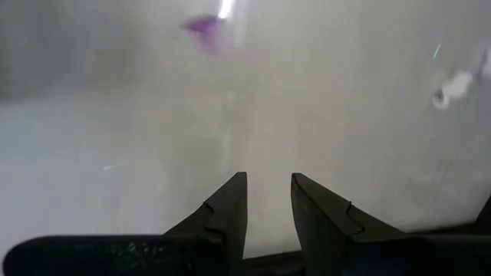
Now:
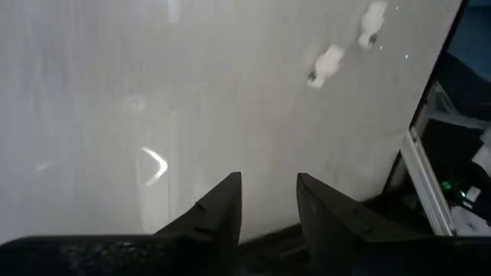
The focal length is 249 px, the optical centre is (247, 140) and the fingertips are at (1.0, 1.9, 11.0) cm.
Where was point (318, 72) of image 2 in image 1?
[443, 93]
